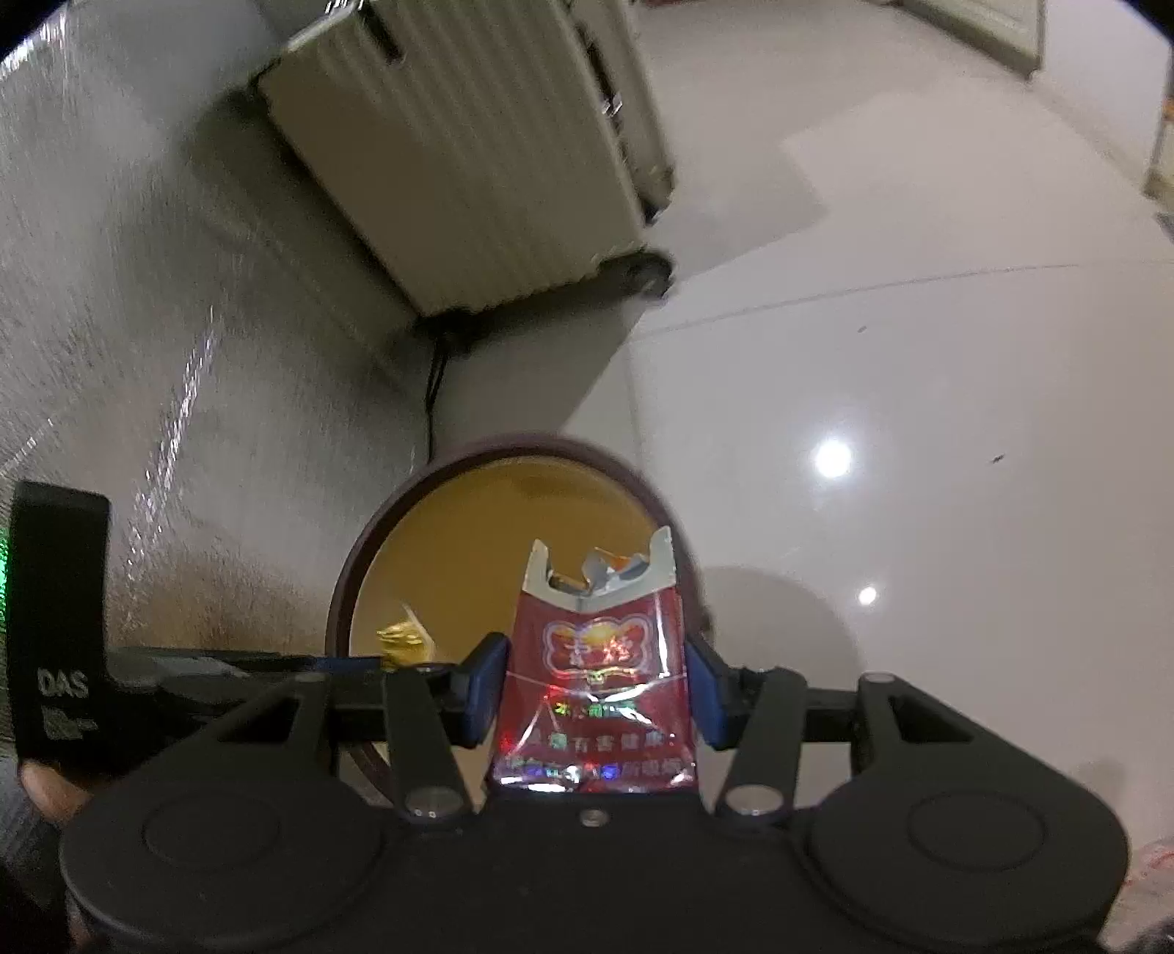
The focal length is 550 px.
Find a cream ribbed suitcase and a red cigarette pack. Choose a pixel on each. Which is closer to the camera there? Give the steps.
Cream ribbed suitcase: pixel (469, 147), depth ≈ 49.0 cm
Red cigarette pack: pixel (599, 675), depth ≈ 11.7 cm
Compare the depths: 11.7 < 49.0
Closer: red cigarette pack
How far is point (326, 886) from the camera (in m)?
0.04
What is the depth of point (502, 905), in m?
0.04
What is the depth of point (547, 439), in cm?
33.7
